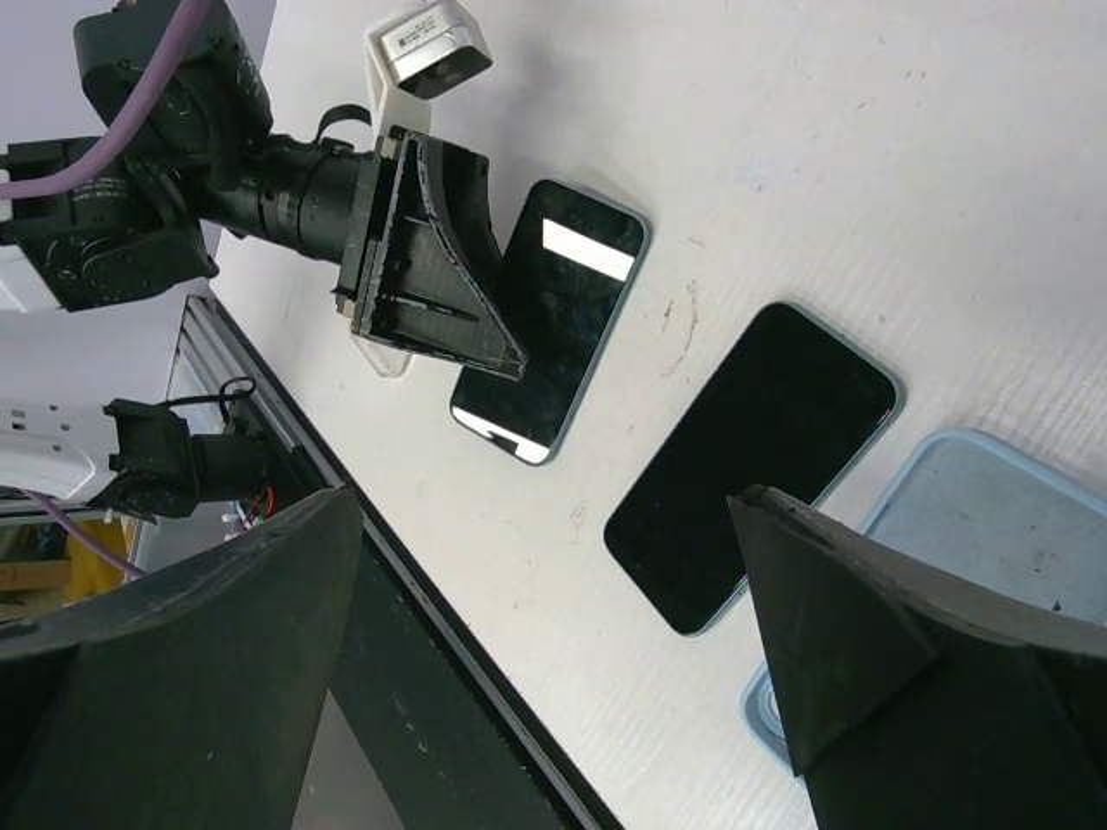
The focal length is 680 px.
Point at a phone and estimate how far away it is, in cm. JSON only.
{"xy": [793, 405], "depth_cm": 27.5}
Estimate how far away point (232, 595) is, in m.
0.089
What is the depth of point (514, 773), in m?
0.393
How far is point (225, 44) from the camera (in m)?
0.292
